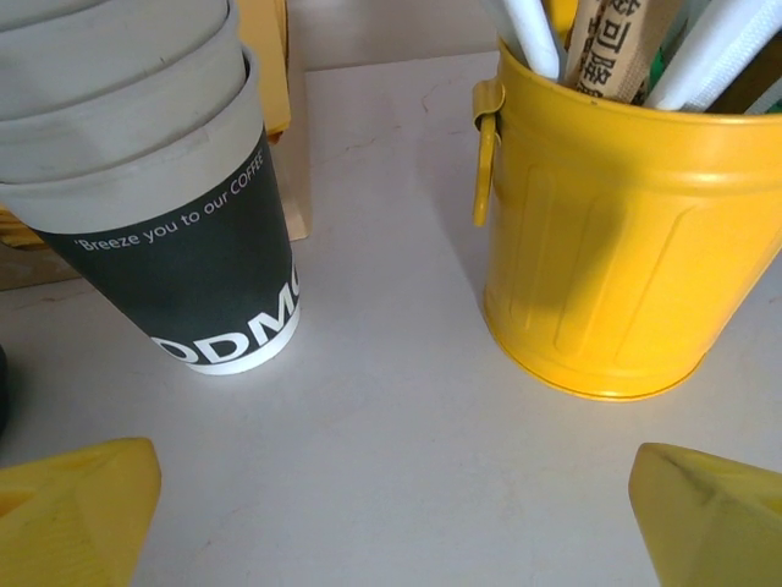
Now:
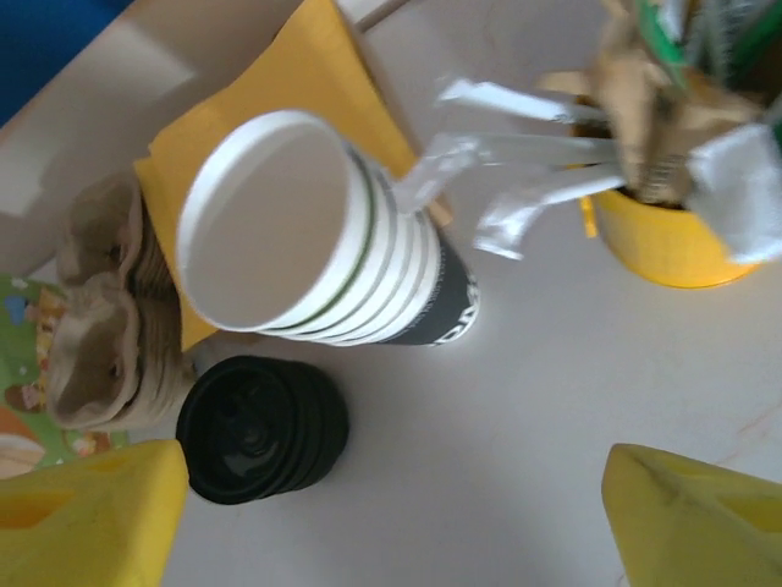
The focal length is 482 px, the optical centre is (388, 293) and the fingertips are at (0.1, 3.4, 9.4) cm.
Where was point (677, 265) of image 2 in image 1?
[574, 323]
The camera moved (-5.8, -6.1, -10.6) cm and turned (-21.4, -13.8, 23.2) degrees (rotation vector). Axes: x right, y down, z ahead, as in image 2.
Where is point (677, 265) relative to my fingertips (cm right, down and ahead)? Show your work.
Same point in image 1: (574, 323)
Lens distortion: small
Corrected for the turn = (574, 323) rotated by (21.4, 13.8, -23.2) degrees = (701, 9)
Shift in y = 9 - 265 = -256 px
Pixels from centre = 9 - 293 = -284 px
Depth = (focal length × move down - pixels from centre × move ahead) / shift = (482 × (-6.1) - (-284) × (-10.6)) / (-256) = (-2940.2 - 3010.4) / (-256) = -5950.6 / (-256) = 23.2 cm
Right of the camera ≈ 14.1 cm
Down from the camera ≈ -1.3 cm
From the fingertips = (right, down, depth) - fingertips = (14.1, -1.3, 23.2) - (0.1, 3.4, 9.4) = (14.0, -4.7, 13.8) cm
Between the fingers? no
